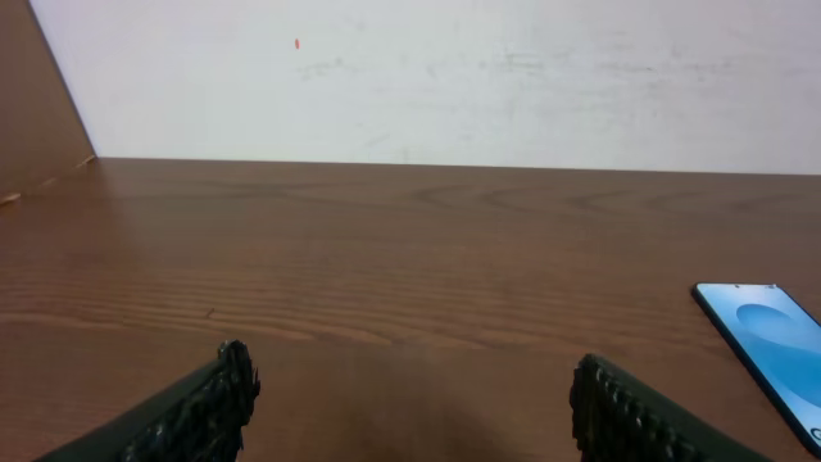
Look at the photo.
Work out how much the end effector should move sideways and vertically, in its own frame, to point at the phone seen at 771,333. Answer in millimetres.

right 275 millimetres, down 137 millimetres

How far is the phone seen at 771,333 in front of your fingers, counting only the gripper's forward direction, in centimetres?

18.0 centimetres

